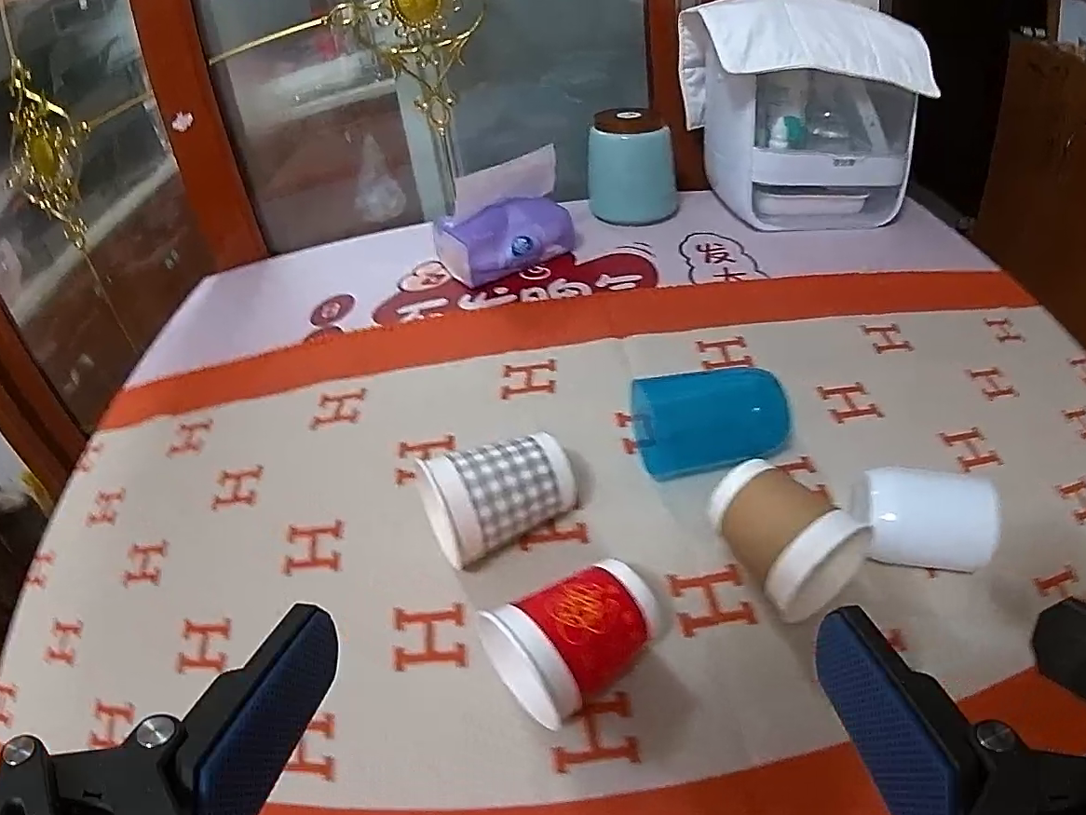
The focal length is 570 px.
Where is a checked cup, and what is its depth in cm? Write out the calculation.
Pixel: (499, 498)
Endpoints: (481, 446), (521, 538)
Size in pixels = √((521 − 481)² + (538 − 446)²) = 100 px
True size ≈ 6.1 cm
Distance from the camera = focal length × true size / size in pixels = 570 × 6.1 / 100 = 34.8 cm
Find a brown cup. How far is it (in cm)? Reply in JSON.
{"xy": [788, 540], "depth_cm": 28.8}
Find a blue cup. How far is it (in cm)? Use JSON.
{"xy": [709, 419], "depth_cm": 36.8}
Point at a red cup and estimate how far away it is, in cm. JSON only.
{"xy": [574, 638], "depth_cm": 26.1}
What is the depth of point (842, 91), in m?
0.521
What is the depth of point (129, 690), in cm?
29.8
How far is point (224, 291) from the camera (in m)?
0.690
